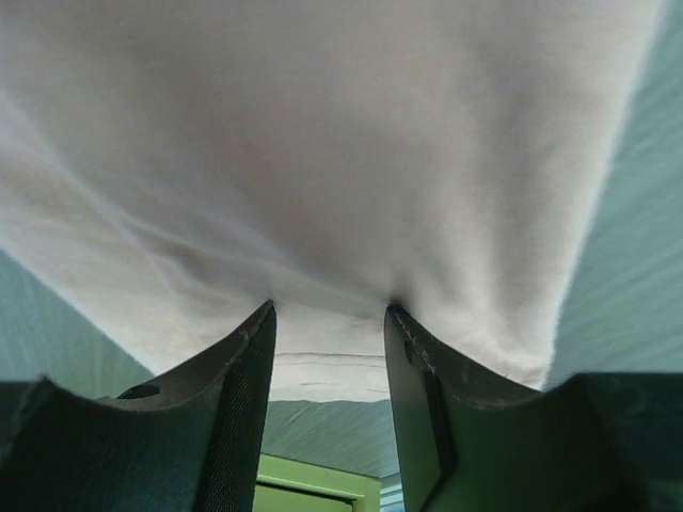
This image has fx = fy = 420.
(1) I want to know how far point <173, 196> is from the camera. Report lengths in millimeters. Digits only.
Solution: 117
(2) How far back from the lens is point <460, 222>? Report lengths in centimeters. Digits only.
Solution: 11.7
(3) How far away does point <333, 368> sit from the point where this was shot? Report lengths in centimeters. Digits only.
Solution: 19.4
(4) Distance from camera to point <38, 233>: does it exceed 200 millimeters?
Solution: No.
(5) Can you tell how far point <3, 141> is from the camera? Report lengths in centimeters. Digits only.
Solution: 10.7
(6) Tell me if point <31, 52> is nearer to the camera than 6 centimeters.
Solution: No.
